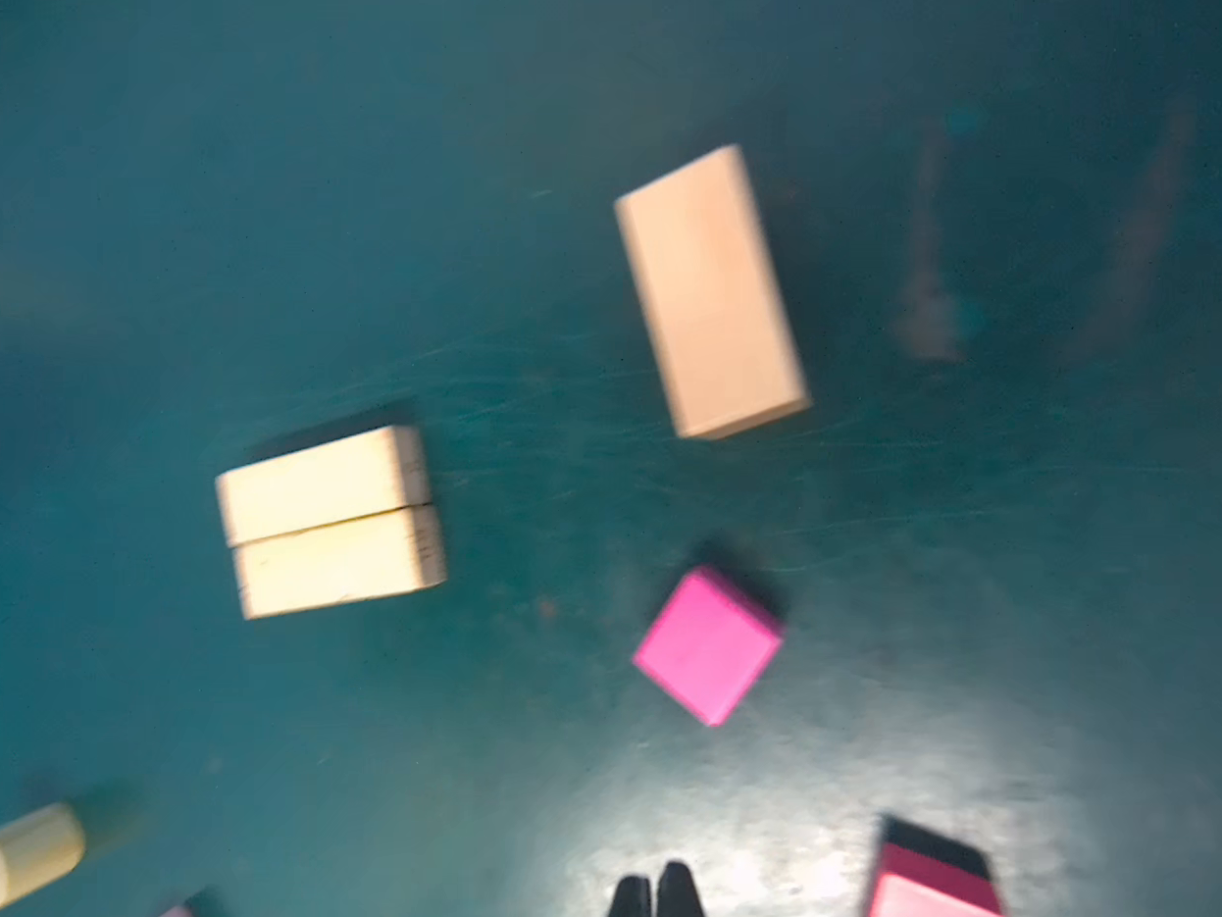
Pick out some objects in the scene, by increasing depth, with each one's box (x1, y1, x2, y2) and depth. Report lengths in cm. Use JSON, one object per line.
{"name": "wooden rectangular block", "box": [616, 145, 809, 437], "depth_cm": 16.3}
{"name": "light pink block", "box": [634, 568, 782, 727], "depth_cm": 18.4}
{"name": "wooden rectangular block", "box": [217, 426, 430, 546], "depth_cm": 21.5}
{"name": "wooden rectangular block", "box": [234, 505, 445, 619], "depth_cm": 21.5}

